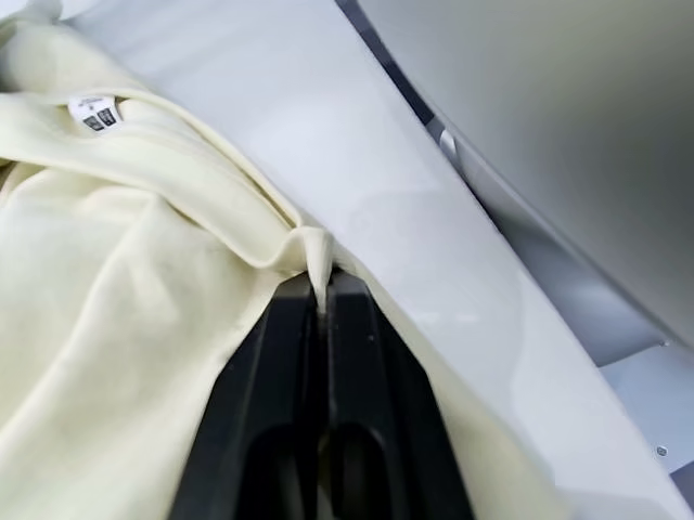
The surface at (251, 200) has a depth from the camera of 101 millimetres.
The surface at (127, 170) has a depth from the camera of 113 millimetres.
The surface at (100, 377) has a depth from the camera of 76 millimetres.
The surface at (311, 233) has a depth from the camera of 88 millimetres.
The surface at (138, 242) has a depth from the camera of 96 millimetres.
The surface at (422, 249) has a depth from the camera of 98 millimetres.
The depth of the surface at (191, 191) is 104 millimetres.
